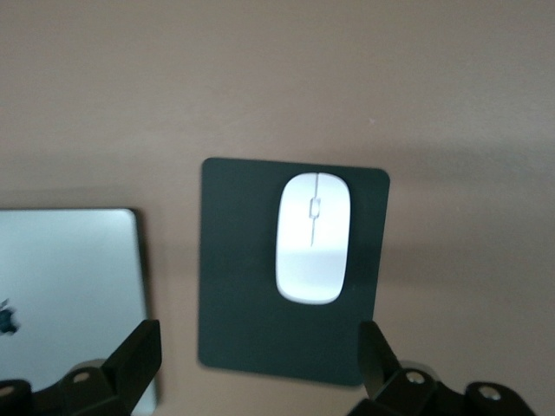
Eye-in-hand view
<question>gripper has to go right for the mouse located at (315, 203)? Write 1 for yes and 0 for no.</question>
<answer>1</answer>
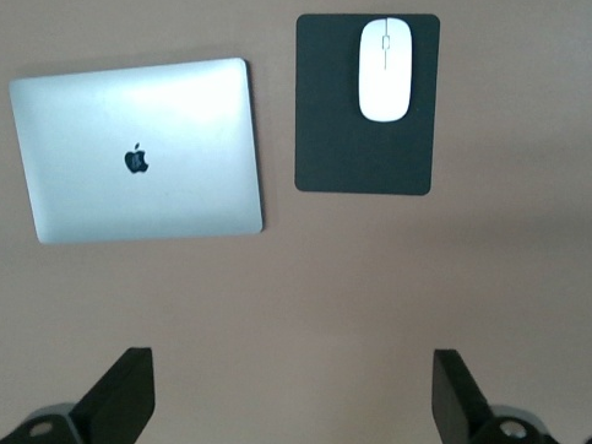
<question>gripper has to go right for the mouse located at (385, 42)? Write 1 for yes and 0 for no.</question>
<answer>1</answer>
